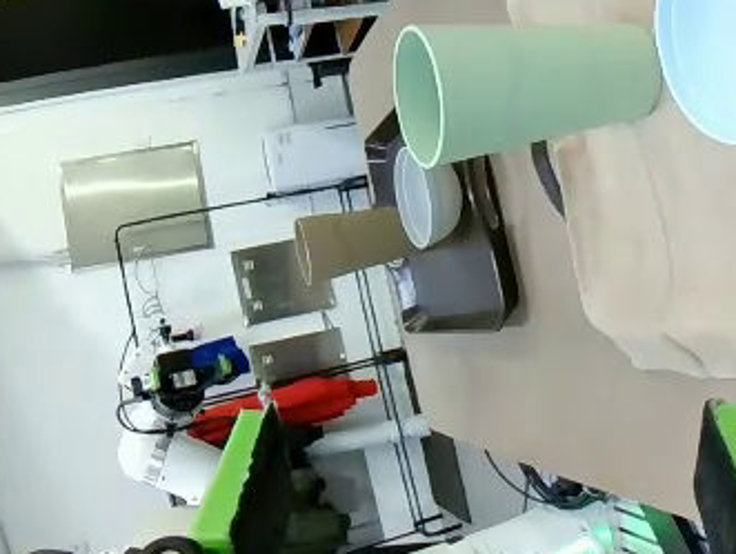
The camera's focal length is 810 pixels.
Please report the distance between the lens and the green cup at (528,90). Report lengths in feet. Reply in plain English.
It's roughly 1.5 ft from the lens.

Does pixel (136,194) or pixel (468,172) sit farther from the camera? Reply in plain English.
It's pixel (136,194).

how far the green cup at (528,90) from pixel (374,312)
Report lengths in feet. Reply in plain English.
Roughly 15.0 ft.

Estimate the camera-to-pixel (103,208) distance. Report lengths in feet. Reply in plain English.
Somewhere near 15.4 ft.

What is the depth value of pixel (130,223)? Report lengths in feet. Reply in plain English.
Somewhere near 15.4 ft.

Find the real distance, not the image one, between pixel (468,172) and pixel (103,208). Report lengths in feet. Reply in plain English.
Straight line: 13.8 ft.

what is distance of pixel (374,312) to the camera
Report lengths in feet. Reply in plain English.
That's 16.4 ft.

